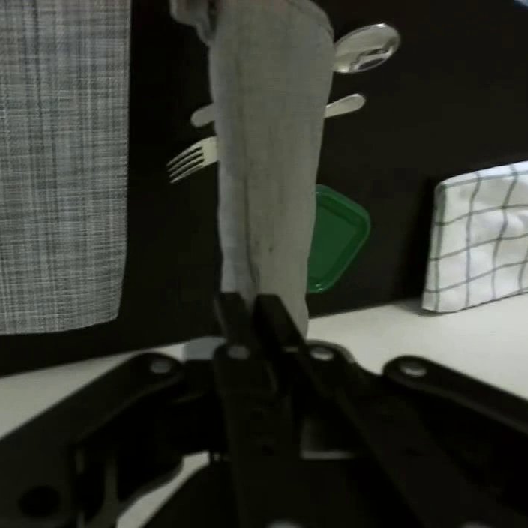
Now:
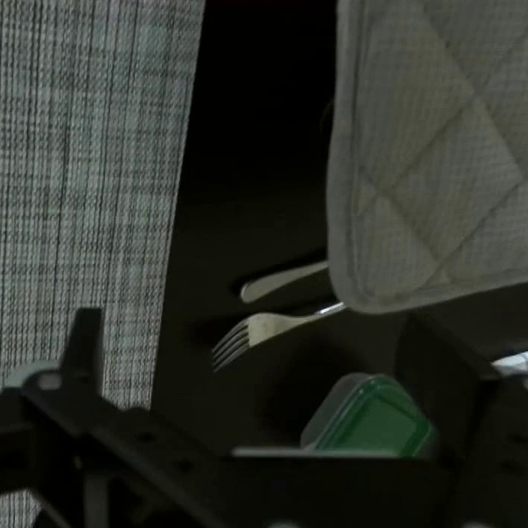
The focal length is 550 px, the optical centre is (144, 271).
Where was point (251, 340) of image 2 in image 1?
[206, 160]
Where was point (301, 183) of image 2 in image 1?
hidden
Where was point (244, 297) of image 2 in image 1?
[194, 122]
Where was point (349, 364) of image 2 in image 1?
hidden
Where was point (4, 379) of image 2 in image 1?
[13, 190]
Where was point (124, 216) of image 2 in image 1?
[87, 59]
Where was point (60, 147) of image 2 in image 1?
[28, 6]
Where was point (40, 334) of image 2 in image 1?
[35, 156]
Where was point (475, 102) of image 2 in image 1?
out of view
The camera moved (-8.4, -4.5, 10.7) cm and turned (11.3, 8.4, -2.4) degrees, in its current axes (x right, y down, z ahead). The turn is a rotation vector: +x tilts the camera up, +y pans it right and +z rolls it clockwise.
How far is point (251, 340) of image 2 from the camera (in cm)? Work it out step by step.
Match in image 1: (206, 160)
Lens distortion: small
Corrected for the turn = (206, 160) rotated by (-11.3, -8.4, 2.4) degrees = (127, 271)
Parallax in x = 127 - 251 = -124 px
Pixels from centre = 127 - 144 = -17 px
Depth = (focal length * move right - pixels from centre * move ahead) / parallax = (550 * (-8.4) - (-17) * 10.7) / (-124) = (-4620 - (-181.9)) / (-124) = -4438.1 / (-124) = 35.8 cm
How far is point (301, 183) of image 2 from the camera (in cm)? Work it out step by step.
Match in image 1: hidden, so can't triangulate
Depth by eye: about 33.5 cm
